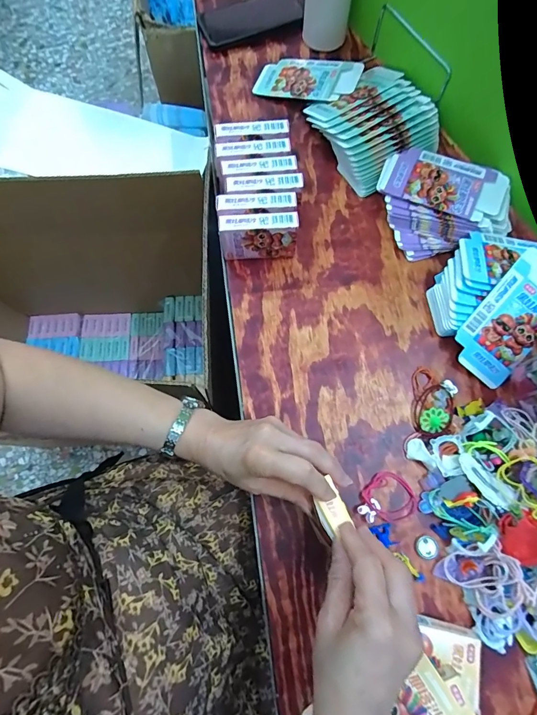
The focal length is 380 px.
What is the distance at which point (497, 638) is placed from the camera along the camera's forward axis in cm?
38.2

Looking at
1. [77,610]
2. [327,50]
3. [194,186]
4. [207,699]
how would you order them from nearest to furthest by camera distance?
[77,610]
[207,699]
[194,186]
[327,50]

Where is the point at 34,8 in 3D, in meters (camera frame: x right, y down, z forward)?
(-0.888, -1.328, 1.458)

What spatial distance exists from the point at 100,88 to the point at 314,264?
1.384 m

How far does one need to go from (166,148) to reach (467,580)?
0.880 m

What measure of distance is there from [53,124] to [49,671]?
902 millimetres

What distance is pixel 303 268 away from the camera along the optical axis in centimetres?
49.9

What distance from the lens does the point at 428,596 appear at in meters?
0.402

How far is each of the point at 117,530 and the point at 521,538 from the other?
39.5 centimetres

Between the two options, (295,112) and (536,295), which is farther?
(295,112)

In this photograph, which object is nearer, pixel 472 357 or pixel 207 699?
pixel 207 699

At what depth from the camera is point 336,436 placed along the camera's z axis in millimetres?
442

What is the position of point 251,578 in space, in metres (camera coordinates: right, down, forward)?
(-0.019, 0.259, 0.451)

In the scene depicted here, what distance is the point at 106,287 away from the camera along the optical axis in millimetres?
860

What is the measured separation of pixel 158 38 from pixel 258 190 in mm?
517

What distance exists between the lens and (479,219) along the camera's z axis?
482mm

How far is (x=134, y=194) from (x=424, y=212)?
39.9 centimetres

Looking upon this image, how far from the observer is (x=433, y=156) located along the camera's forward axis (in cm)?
50.7

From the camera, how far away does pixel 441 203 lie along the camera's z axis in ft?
1.594

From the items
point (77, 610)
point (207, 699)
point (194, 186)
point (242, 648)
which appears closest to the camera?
point (77, 610)

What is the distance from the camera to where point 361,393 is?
45.5 cm

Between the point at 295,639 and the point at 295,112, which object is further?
the point at 295,112

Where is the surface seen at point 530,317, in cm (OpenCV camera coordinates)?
(30.4, -4.7, 44.6)
